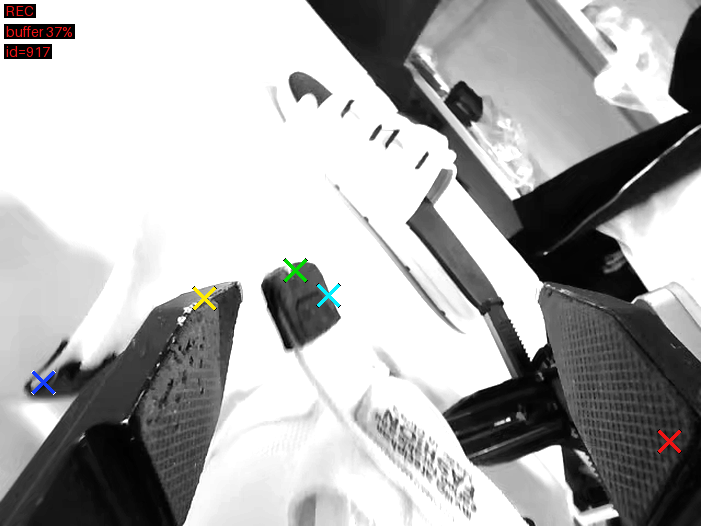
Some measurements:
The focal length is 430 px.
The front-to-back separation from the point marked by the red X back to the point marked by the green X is three centimetres.
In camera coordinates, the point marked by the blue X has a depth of eleven centimetres.
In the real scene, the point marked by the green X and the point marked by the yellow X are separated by two centimetres, point to point.
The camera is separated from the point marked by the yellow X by eight centimetres.
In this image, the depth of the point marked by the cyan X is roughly nine centimetres.
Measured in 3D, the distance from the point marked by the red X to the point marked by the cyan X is six centimetres.
